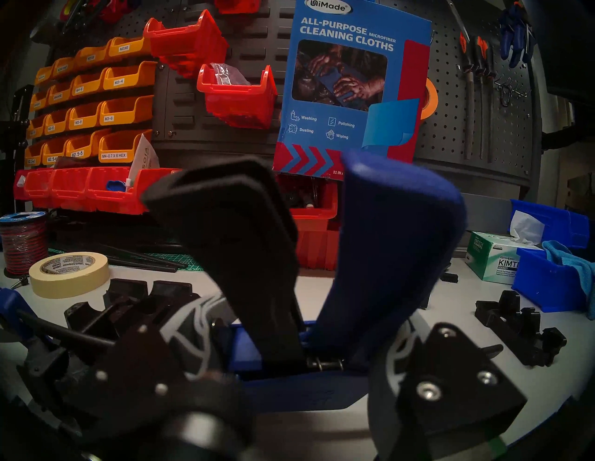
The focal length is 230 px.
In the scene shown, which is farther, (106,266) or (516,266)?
(516,266)

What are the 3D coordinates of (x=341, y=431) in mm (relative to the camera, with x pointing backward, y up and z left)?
(-125, -131, -31)

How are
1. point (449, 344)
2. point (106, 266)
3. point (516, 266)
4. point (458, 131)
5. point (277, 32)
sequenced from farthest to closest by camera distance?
point (458, 131), point (277, 32), point (516, 266), point (106, 266), point (449, 344)

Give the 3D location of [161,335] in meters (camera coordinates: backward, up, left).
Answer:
(-0.069, -0.035, 0.044)

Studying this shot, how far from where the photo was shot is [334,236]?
0.37m

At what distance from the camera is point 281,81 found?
1.471 ft

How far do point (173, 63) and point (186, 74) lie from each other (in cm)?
5.6

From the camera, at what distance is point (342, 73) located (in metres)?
0.25

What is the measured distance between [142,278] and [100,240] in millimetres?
206

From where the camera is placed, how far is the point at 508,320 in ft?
0.71

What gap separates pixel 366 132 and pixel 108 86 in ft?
1.67

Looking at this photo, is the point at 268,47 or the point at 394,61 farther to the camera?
the point at 268,47

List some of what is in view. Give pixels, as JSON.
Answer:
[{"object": "black trigger lever", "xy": [245, 258]}, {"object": "blue grip", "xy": [396, 245]}]

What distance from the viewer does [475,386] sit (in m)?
0.05

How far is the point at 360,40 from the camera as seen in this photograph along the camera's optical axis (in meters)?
0.24

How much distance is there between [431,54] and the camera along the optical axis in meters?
0.42

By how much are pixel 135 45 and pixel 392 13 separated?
471 millimetres

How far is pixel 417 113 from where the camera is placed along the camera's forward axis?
0.877 feet
